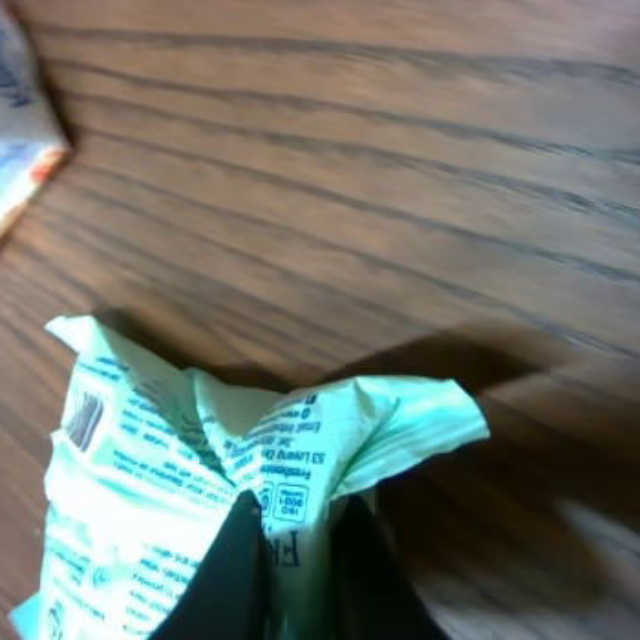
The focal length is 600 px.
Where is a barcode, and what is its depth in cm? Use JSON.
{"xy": [86, 405], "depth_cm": 13.9}
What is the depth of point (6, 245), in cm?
18.3
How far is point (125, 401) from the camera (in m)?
0.131
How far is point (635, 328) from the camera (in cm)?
8.5
